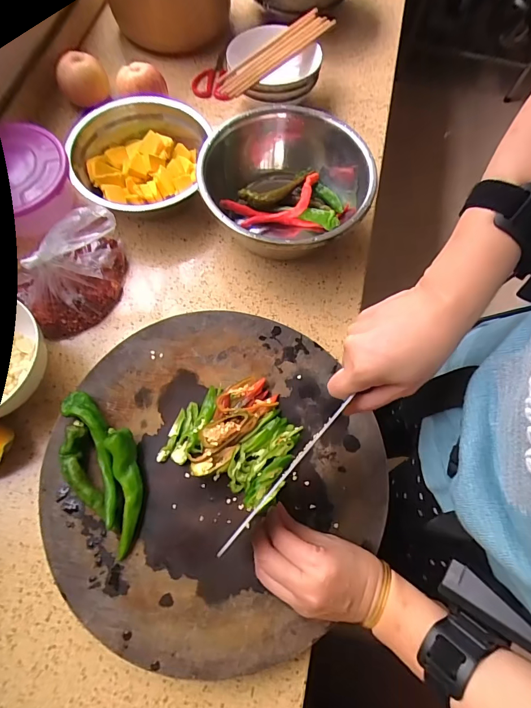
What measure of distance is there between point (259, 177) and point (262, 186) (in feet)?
0.05

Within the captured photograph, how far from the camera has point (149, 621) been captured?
1.230ft

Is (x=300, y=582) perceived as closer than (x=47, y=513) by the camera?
Yes

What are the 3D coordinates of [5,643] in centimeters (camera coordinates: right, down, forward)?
(-26.8, 29.9, 40.2)

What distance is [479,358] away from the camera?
0.37 m

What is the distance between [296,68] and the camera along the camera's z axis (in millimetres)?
644

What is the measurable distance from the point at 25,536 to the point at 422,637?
41.4cm

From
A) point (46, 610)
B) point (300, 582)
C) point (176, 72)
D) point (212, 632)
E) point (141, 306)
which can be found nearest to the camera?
point (300, 582)

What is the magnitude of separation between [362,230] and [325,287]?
10.6 centimetres

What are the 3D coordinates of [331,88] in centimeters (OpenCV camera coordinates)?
(12.4, -49.5, 72.6)

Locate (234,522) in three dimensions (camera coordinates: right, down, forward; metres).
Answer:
(-0.033, 0.177, 0.408)

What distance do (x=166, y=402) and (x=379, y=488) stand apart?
25.6 centimetres

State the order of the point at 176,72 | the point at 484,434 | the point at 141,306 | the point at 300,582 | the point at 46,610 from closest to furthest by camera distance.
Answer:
the point at 484,434 → the point at 300,582 → the point at 46,610 → the point at 141,306 → the point at 176,72

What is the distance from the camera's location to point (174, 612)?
377 millimetres

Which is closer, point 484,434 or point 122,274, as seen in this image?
point 484,434

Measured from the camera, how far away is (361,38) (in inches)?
30.88

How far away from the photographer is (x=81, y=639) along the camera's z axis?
403 mm

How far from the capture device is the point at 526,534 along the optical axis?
0.23 meters

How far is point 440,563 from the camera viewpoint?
425mm

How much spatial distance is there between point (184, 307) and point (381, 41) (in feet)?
2.38

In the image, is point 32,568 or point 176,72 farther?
point 176,72

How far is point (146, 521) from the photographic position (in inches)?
16.03

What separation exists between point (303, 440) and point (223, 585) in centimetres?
16.5
